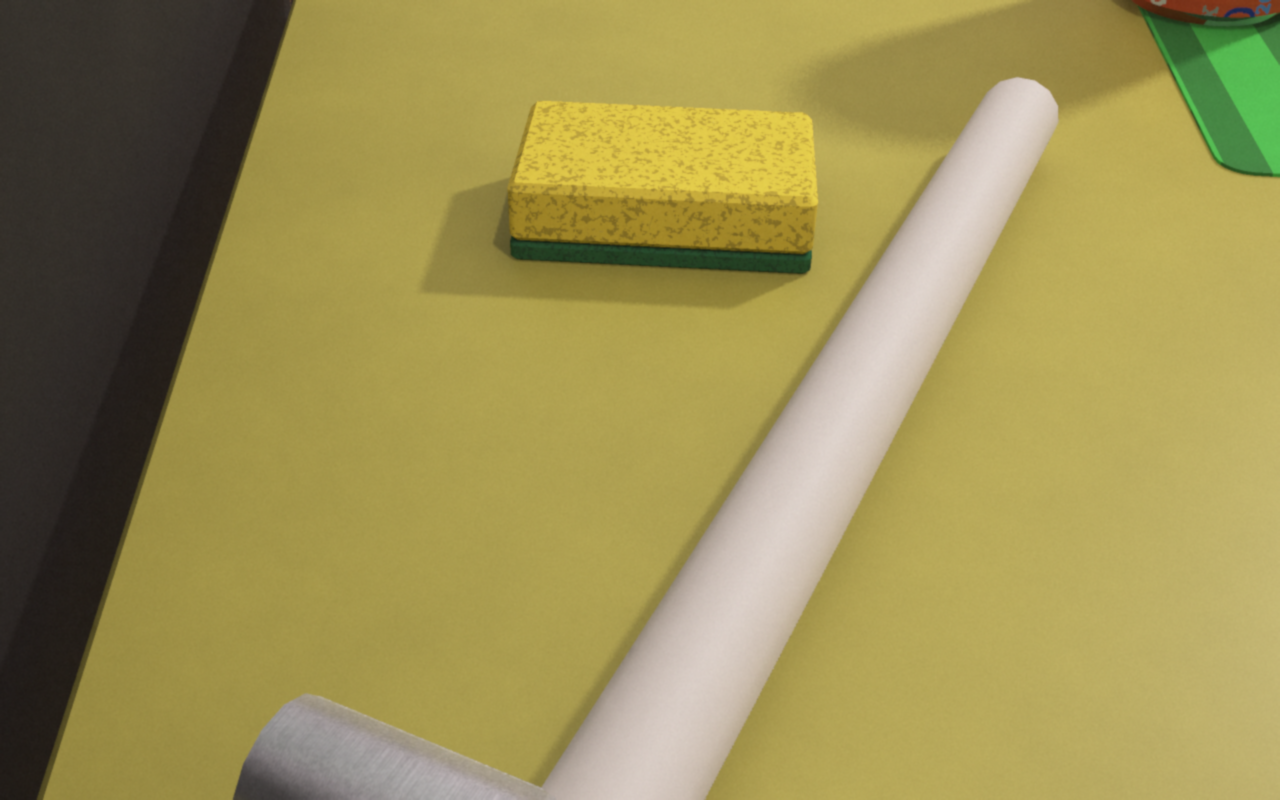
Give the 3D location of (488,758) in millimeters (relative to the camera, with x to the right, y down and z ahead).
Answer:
(-28, 66, 257)

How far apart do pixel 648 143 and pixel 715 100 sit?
3.44 inches

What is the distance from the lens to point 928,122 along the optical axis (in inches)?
18.47

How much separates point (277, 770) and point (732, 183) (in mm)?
216

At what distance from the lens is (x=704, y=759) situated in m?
0.234

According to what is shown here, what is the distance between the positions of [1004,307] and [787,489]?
0.130 m

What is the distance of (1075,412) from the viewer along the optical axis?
34.3 cm

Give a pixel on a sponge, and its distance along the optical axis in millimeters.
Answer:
(664,187), 380 millimeters

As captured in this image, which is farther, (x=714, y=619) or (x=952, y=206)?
(x=952, y=206)

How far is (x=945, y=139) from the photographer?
459 millimetres

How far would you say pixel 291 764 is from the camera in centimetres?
22.4

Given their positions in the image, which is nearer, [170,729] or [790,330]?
[170,729]

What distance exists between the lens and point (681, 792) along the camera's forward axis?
22.8 cm

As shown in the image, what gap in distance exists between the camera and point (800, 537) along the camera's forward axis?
0.272 meters

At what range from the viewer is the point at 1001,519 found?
0.311m

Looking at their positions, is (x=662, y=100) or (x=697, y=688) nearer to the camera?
(x=697, y=688)

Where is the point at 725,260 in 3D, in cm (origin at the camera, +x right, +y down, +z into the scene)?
(2.4, -3.9, 38.9)

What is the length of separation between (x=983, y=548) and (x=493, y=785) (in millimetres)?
132
